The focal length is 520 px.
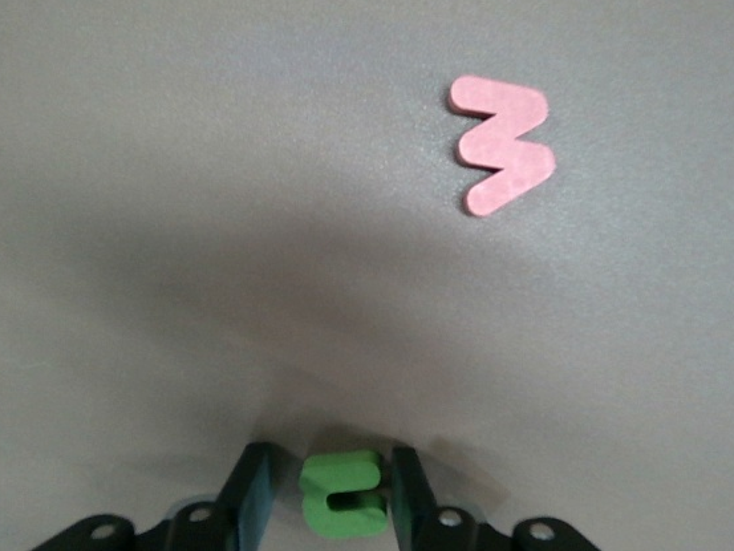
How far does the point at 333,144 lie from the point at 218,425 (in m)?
0.09

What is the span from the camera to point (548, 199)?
5.63 inches

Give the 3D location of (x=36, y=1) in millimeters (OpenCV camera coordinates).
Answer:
(-90, -74, 141)

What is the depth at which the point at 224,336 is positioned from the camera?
15.0 cm

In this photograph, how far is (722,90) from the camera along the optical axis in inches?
5.44

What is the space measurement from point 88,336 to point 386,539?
109mm

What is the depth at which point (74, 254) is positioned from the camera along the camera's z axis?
148mm

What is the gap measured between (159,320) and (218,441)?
1.59 inches

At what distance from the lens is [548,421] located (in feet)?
0.49

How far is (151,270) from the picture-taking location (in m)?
0.15

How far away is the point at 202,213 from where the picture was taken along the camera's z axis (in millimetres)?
146

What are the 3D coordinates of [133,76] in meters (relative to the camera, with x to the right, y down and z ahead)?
(-0.064, -0.055, 0.142)

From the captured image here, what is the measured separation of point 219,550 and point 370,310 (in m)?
0.07

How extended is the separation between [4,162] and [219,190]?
0.204 feet

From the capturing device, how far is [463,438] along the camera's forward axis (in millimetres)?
152

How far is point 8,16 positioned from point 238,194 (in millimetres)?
78

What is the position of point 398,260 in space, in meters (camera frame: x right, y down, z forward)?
(0.009, -0.004, 0.146)

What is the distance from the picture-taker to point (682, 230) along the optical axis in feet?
0.47
